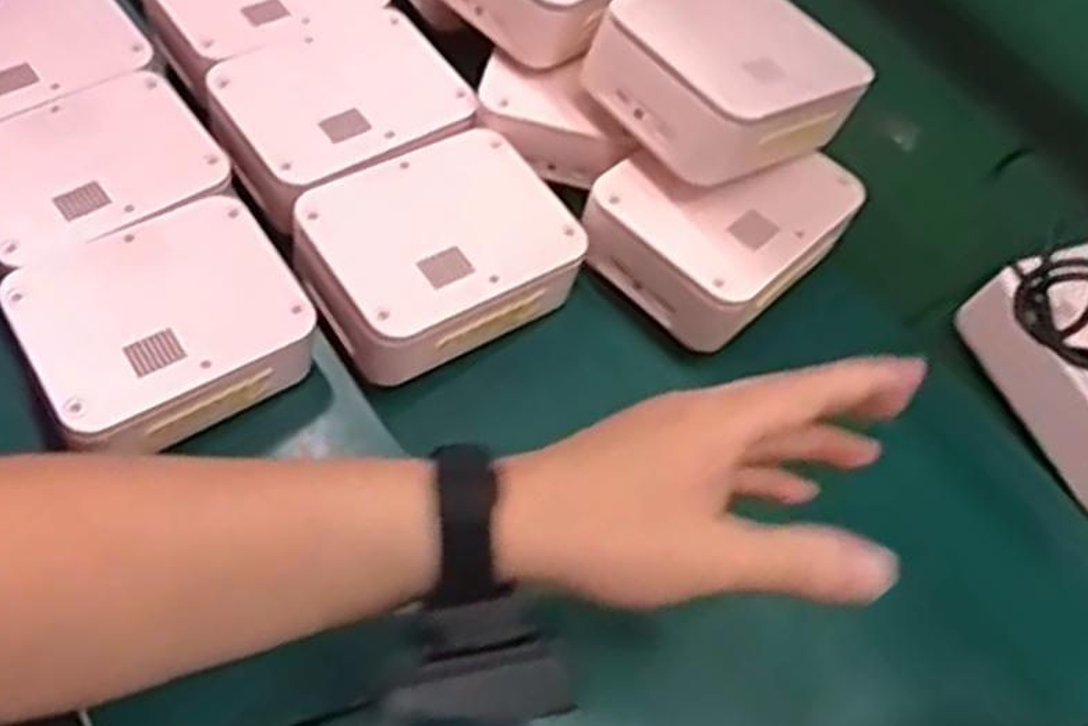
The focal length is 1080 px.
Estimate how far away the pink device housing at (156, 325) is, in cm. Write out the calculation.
Opposite edges: (39, 389), (291, 270)
True size: about 13.7 cm
Size in pixels = sqrt((291 - 39)^2 + (389 - 270)^2) = 279 px
Distance = focal length * true size / size in pixels = 1080 * 13.7 / 279 = 53.0 cm
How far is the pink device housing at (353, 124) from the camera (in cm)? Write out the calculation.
Opposite edges: (235, 168), (434, 46)
True size: about 13.1 cm
Size in pixels = sqrt((434 - 235)^2 + (168 - 46)^2) = 233 px
Distance = focal length * true size / size in pixels = 1080 * 13.1 / 233 = 60.7 cm
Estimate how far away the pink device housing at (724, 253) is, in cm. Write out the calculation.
Opposite edges: (583, 212), (859, 212)
True size: about 14.5 cm
Size in pixels = 859 - 583 = 276 px
Distance = focal length * true size / size in pixels = 1080 * 14.5 / 276 = 56.7 cm
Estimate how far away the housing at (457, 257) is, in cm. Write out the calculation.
Opposite edges: (318, 308), (555, 194)
True size: about 13.5 cm
Size in pixels = sqrt((555 - 318)^2 + (308 - 194)^2) = 263 px
Distance = focal length * true size / size in pixels = 1080 * 13.5 / 263 = 55.4 cm
